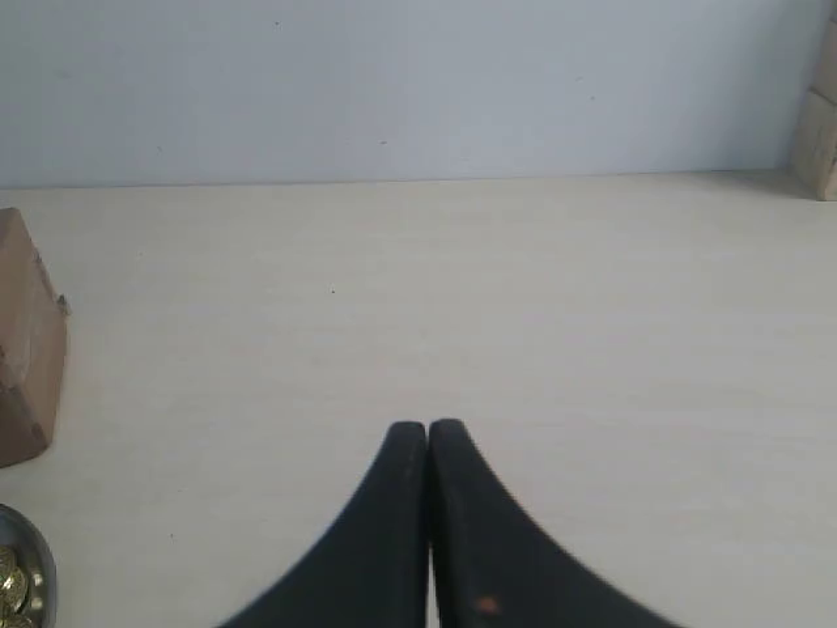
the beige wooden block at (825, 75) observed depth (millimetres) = 573
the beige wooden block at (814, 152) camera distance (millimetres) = 591
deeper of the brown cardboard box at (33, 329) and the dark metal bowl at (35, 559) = brown cardboard box
